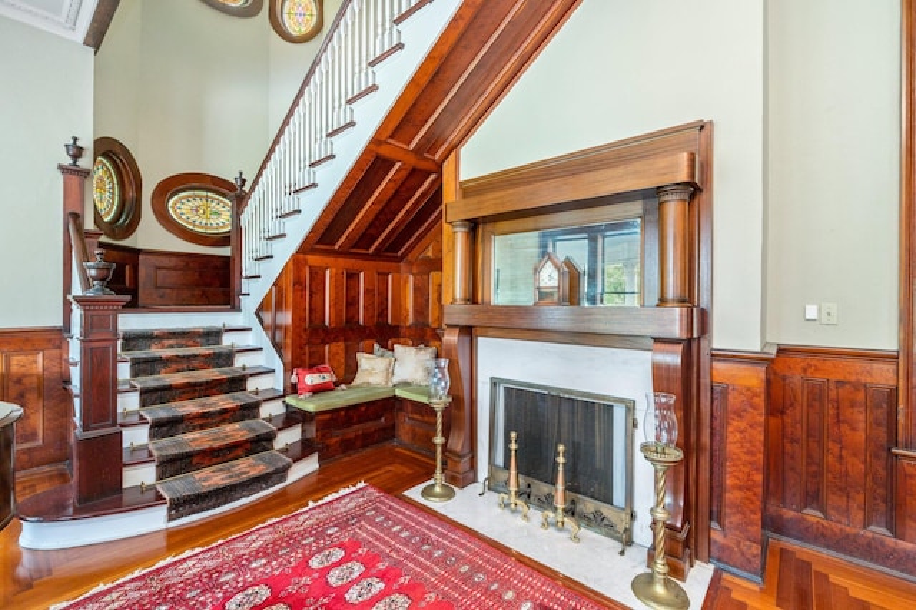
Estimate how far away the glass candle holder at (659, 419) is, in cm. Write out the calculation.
Edge pixels: (661, 392), (661, 446)
Actual size ≈ 24.4 cm
Size in the image = 446 − 392 = 54 px
Focal length ≈ 400 px
Distance = focal length × actual size ÷ size in the image = 400 × 24.4 ÷ 54 = 180.7 cm
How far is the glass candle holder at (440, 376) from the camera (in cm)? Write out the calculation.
Edge pixels: (439, 357), (439, 400)
Actual size ≈ 28.7 cm
Size in the image = 400 − 357 = 43 px
Distance = focal length × actual size ÷ size in the image = 400 × 28.7 ÷ 43 = 267.0 cm
